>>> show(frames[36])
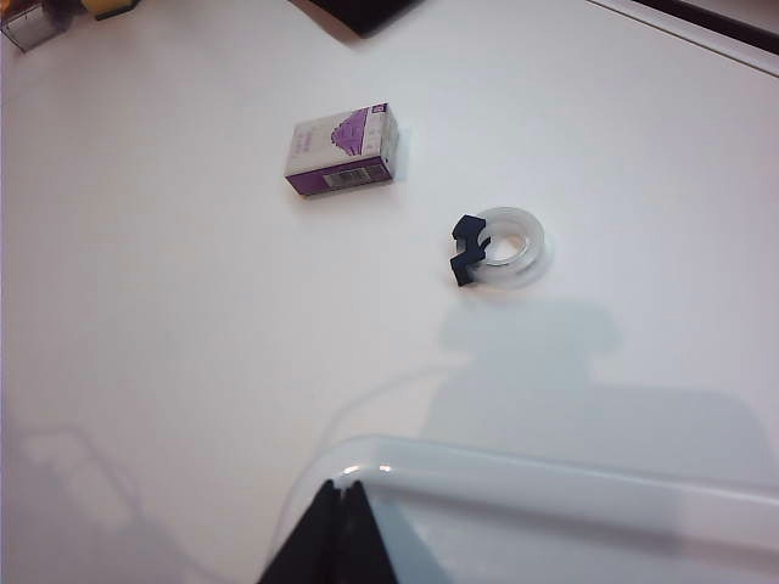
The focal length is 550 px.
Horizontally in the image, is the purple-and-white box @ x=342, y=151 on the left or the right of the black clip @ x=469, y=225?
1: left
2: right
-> 1
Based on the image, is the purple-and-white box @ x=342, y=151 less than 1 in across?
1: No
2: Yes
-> 1
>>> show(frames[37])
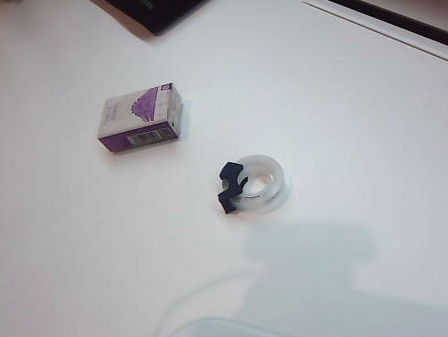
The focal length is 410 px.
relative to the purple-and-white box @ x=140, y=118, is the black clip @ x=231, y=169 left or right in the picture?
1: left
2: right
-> 2
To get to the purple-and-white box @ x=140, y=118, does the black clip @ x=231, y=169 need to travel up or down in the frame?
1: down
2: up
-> 2
